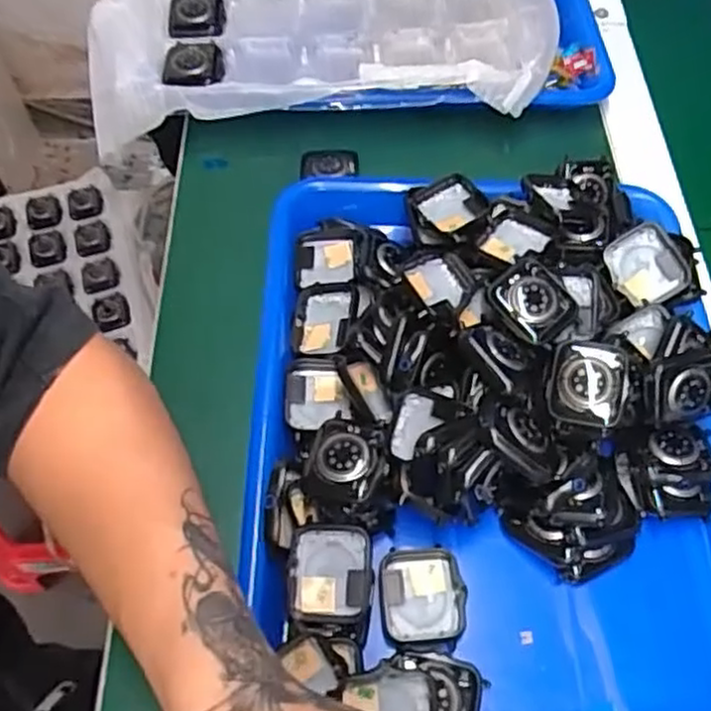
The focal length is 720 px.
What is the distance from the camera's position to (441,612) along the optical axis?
0.340 meters

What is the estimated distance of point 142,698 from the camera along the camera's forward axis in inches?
12.86

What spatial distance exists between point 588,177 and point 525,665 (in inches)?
10.92

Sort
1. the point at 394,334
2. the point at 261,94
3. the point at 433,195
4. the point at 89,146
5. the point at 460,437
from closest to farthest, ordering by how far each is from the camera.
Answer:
the point at 460,437, the point at 394,334, the point at 433,195, the point at 261,94, the point at 89,146

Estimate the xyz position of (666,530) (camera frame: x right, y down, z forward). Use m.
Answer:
(0.160, 0.089, 0.363)

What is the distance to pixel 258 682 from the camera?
0.245 m

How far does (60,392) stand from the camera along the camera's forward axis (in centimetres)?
33.8

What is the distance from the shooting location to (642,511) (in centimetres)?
35.2

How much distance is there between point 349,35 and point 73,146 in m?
1.150

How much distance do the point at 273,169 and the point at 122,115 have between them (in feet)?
0.334

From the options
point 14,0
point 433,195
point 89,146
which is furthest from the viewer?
point 89,146

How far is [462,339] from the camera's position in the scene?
35.4 centimetres

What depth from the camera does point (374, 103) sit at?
0.482 m

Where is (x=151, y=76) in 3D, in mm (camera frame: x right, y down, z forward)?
(-131, -181, 476)

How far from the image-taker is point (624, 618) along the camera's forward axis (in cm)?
34.5

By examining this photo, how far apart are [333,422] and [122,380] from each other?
103 mm

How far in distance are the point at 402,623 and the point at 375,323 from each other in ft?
0.487

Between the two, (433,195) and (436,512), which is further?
(433,195)

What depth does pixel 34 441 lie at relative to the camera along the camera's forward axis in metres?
0.333

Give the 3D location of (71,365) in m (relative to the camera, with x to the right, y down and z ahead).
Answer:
(-0.130, 0.004, 0.347)

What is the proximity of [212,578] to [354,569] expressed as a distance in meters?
0.084

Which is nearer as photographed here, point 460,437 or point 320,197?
point 460,437

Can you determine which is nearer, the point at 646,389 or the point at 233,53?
the point at 646,389
